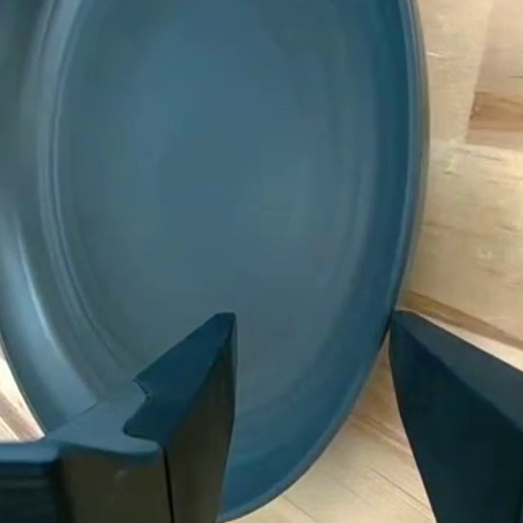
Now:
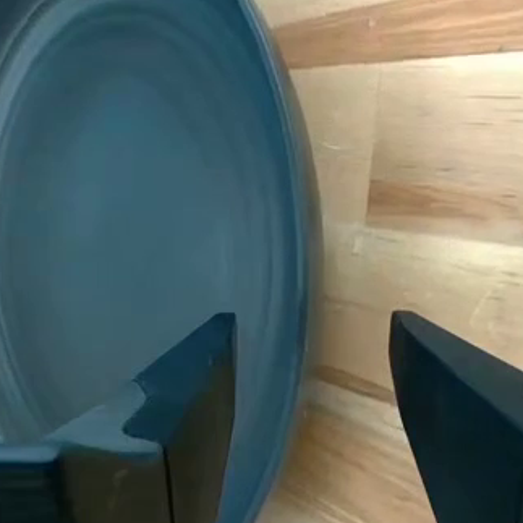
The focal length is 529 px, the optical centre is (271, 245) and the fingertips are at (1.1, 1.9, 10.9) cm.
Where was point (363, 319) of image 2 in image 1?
[455, 243]
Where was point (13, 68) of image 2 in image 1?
out of view
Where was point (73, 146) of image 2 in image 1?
[142, 54]
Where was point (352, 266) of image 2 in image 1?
[443, 186]
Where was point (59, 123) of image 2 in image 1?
[127, 30]
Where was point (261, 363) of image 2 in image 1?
[334, 300]
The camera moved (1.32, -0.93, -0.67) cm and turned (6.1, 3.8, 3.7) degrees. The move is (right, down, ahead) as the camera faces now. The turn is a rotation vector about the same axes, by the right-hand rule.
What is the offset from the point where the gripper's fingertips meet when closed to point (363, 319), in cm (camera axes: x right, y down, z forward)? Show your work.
Match in image 1: (455, 243)
Lens distortion: small
Corrected for the turn = (455, 243) rotated by (-6.1, -3.8, -3.7) degrees = (418, 288)
Disparity in x = 418 − 363 = 55 px
Pixels from centre = 418 − 271 = 147 px
Depth = (focal length × move right − pixels from centre × move ahead) / disparity = (529 × 1.32 − 147 × (-0.67)) / 55 = (698.28 − (-98.49)) / 55 = 796.77 / 55 = 14.5 cm
Right of the camera = (x − centre x) × depth / focal length = (363 − 271) × 14.5 / 529 = 2.5 cm
Down from the camera = (y − centre y) × depth / focal length = (319 − 245) × 14.5 / 529 = 2.0 cm
From the fingertips = (right, down, depth) − fingertips = (2.5, 2.0, 14.5) − (1.1, 1.9, 10.9) = (1.4, 0.1, 3.6) cm
Would closing now pinch that exact spot? no
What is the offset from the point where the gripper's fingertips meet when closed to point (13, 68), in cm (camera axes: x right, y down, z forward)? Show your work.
Match in image 1: out of view, so can't triangulate
Estimated depth ≈ 23.9 cm
Right of the camera ≈ -11.8 cm
Down from the camera ≈ -8.1 cm
From the fingertips = (right, down, depth) − fingertips = (-11.8, -8.1, 23.9) − (1.1, 1.9, 10.9) = (-12.9, -10.0, 13.0) cm
Would closing now pinch that exact spot? no
